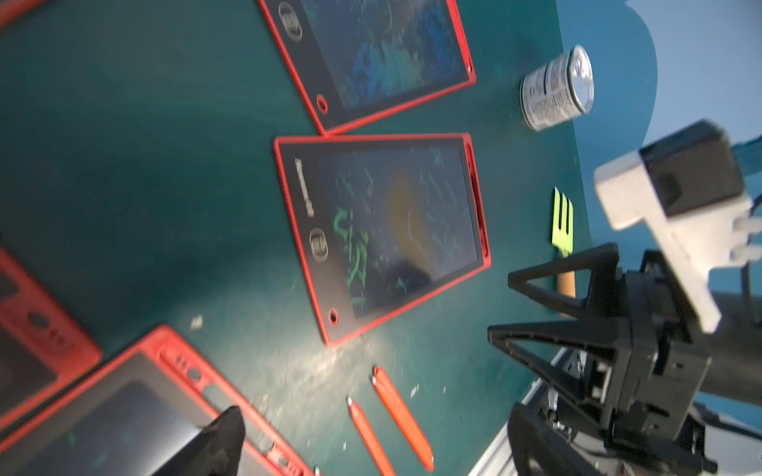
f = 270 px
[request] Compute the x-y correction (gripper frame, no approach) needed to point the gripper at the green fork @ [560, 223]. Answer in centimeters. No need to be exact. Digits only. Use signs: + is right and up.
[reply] (29, -5)
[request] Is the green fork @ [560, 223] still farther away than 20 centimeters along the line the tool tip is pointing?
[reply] yep
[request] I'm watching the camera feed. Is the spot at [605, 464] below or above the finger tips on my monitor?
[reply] below
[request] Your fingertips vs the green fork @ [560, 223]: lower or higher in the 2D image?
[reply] lower
